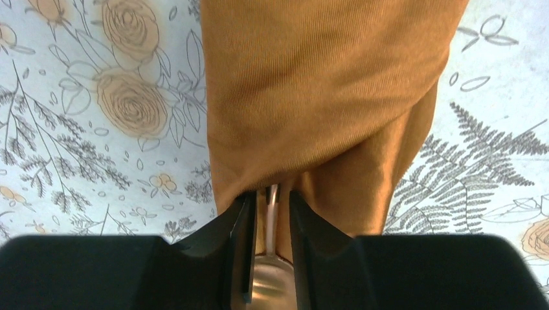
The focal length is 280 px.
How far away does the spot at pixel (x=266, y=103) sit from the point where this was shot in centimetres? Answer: The spot at pixel (x=266, y=103) sits about 10.9 centimetres away.
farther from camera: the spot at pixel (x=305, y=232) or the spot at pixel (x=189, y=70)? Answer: The spot at pixel (x=189, y=70) lies farther out.
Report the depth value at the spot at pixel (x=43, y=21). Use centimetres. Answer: 12.6 centimetres.
